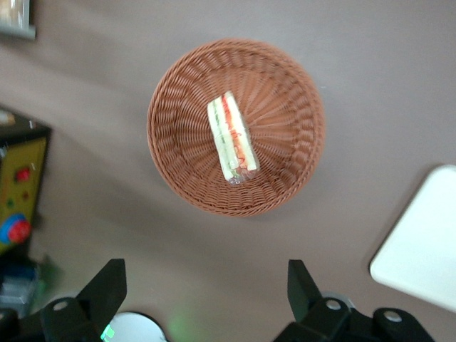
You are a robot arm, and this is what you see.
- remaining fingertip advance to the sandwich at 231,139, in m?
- Roughly 0.269 meters.
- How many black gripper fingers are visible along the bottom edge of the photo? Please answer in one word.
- Two
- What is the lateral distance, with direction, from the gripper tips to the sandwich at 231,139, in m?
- 0.017 meters to the right.
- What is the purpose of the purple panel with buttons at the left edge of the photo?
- The panel with buttons at the left edge is yellow, not purple.
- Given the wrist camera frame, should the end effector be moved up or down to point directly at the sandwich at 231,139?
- Up.
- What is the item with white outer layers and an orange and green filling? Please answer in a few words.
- A sandwich
